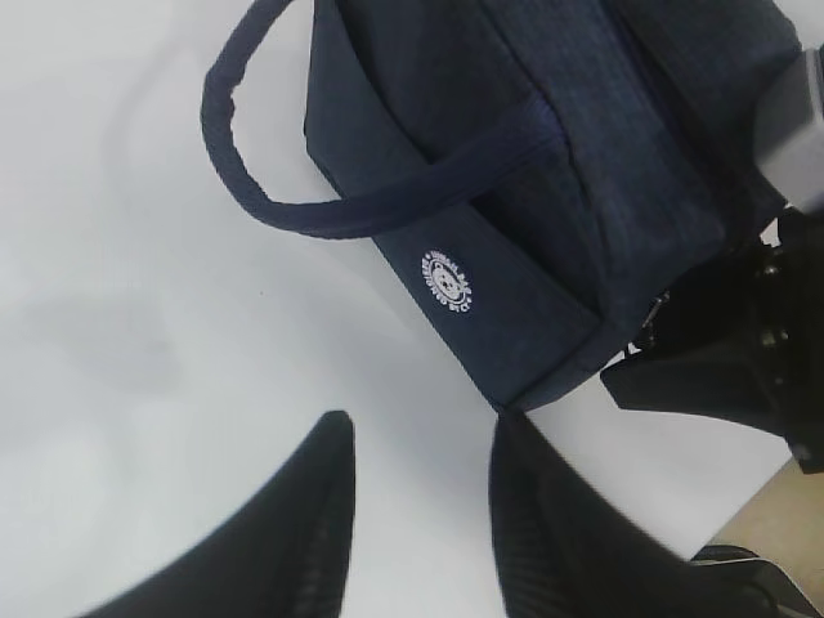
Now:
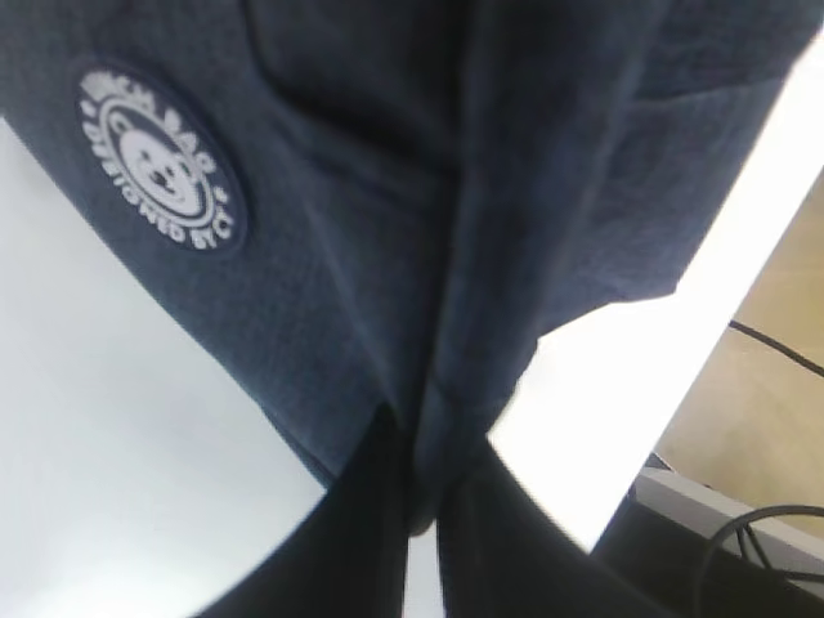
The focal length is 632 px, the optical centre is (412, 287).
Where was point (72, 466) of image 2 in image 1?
[397, 427]
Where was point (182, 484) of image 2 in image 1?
[441, 446]
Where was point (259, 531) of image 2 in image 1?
[474, 477]
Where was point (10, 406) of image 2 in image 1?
[376, 395]
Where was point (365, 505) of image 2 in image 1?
on the gripper
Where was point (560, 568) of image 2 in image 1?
on the gripper
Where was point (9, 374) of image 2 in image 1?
[377, 381]
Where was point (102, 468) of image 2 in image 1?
[409, 430]
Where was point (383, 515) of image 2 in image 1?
on the gripper
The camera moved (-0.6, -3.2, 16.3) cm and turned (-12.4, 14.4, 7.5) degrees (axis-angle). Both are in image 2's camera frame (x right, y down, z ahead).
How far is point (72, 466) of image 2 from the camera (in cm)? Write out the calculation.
Same point in image 1: (397, 427)
Lens distortion: small
Corrected for the turn = (397, 427) rotated by (12.4, -14.4, -7.5) degrees = (246, 301)
Shift in x = 246 - 72 = 174 px
Pixels from centre = 246 - 412 = -166 px
Depth = (focal length * move right - pixels from centre * move ahead) / shift = (632 * (-0.6) - (-166) * 16.3) / 174 = (-379.2 - (-2705.8)) / 174 = 2326.6 / 174 = 13.4 cm
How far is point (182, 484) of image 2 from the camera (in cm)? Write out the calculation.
Same point in image 1: (441, 446)
Lens distortion: small
Corrected for the turn = (441, 446) rotated by (12.4, -14.4, -7.5) degrees = (293, 313)
Shift in y = 313 - 484 = -171 px
Pixels from centre = 313 - 287 = 26 px
Depth = (focal length * move down - pixels from centre * move ahead) / shift = (632 * (-3.2) - 26 * 16.3) / (-171) = (-2022.4 - 423.8) / (-171) = -2446.2 / (-171) = 14.3 cm
